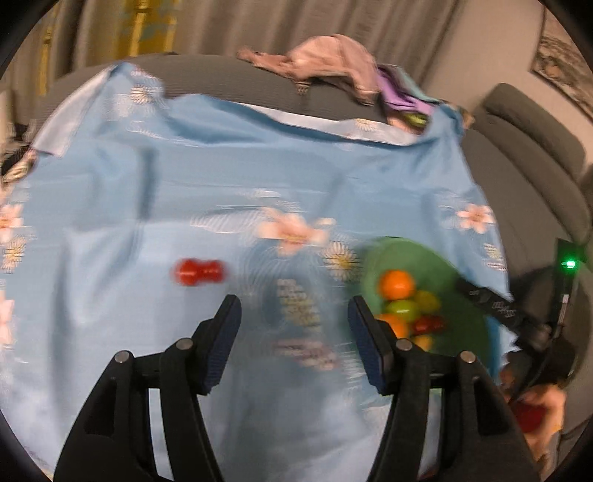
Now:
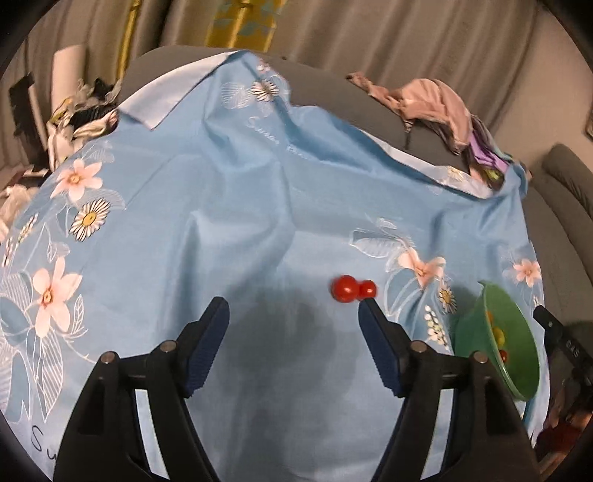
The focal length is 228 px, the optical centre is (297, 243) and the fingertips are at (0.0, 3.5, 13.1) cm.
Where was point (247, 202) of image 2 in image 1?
[112, 207]
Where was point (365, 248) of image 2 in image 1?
[219, 226]
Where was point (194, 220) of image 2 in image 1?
[65, 235]
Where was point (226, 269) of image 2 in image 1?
[84, 274]
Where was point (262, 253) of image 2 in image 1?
[112, 252]
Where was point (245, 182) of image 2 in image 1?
[117, 188]
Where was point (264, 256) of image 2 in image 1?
[113, 255]
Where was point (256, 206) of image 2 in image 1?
[118, 209]
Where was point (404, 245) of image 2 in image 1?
[274, 213]
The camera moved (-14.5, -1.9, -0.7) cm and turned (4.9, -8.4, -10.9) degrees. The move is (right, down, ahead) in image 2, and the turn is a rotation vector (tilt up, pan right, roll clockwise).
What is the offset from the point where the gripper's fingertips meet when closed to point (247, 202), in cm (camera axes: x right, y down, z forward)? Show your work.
In image 1: (112, 207)
Lens distortion: too large to triangulate
Estimated depth ≈ 28.8 cm
Right of the camera ≈ -6.5 cm
Down from the camera ≈ -5.3 cm
From the fingertips = (right, down, depth) − fingertips = (-6.5, -5.3, 28.8) − (0.0, 3.5, 13.1) = (-6.5, -8.8, 15.7) cm
Between the fingers? no
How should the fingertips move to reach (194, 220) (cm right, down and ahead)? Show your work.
In image 1: (65, 235)
Lens distortion: too large to triangulate
Estimated depth ≈ 22.2 cm
Right of the camera ≈ -10.9 cm
Down from the camera ≈ -2.4 cm
From the fingertips = (right, down, depth) − fingertips = (-10.9, -2.4, 22.2) − (0.0, 3.5, 13.1) = (-10.9, -5.9, 9.1) cm
Between the fingers? no
